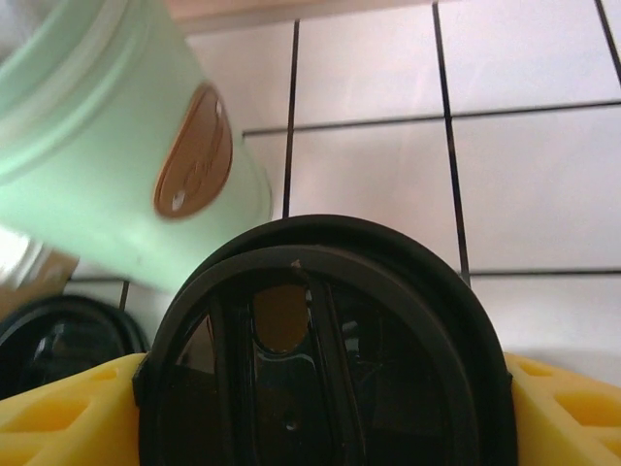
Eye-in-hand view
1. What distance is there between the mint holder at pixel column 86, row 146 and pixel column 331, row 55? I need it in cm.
~20.3 cm
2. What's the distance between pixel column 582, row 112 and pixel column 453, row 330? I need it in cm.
~21.3 cm
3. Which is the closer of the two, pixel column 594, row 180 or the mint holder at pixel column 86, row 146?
the mint holder at pixel column 86, row 146
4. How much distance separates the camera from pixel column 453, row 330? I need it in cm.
~8.0 cm
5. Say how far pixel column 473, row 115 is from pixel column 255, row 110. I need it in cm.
~14.2 cm
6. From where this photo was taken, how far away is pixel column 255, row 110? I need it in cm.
~26.5 cm
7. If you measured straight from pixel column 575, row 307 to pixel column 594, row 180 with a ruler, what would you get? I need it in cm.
~7.3 cm
